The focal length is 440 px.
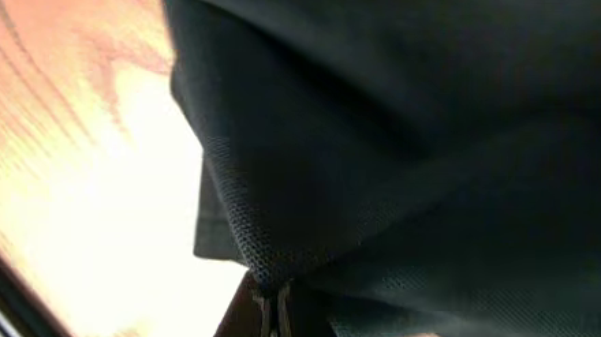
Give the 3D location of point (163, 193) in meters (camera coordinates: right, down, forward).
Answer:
(-0.075, 0.013, 0.237)

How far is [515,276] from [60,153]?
240mm

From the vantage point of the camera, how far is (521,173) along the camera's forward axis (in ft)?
0.535

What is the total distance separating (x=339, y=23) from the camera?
0.174 m

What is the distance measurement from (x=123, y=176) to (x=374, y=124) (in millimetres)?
146

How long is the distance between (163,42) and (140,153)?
0.201 ft

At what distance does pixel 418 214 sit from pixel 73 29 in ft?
0.675

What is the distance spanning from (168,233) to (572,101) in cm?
19.5

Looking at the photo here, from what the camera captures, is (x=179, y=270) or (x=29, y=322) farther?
(x=29, y=322)

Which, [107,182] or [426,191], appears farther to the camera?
[107,182]

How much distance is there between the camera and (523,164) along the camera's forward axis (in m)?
0.163

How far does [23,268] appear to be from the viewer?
0.924 feet

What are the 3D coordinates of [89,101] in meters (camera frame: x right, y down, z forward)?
(-0.119, -0.038, 0.239)

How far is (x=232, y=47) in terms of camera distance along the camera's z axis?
17.3 centimetres

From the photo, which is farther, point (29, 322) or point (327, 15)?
point (29, 322)

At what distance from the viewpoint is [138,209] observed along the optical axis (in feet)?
0.800

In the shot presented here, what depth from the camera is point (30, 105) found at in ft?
0.832

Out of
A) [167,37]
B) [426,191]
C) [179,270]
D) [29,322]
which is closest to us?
[426,191]

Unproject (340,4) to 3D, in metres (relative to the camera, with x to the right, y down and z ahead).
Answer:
(0.016, -0.065, 0.173)

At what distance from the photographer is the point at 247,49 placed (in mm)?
174

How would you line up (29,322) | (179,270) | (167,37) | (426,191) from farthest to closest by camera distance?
1. (29,322)
2. (179,270)
3. (167,37)
4. (426,191)

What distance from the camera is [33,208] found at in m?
0.269

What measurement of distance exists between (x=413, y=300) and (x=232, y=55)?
109mm
